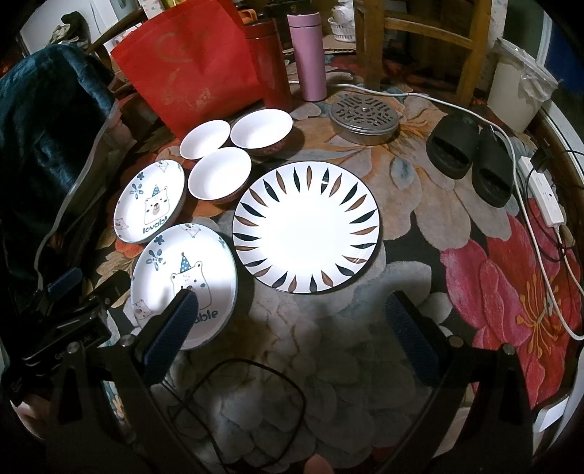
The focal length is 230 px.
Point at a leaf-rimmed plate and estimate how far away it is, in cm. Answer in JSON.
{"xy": [306, 226], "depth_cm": 32.5}
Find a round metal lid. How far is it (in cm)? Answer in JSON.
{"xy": [363, 119], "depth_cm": 36.4}
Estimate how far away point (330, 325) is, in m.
0.264
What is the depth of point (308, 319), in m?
0.271
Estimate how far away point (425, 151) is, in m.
0.357
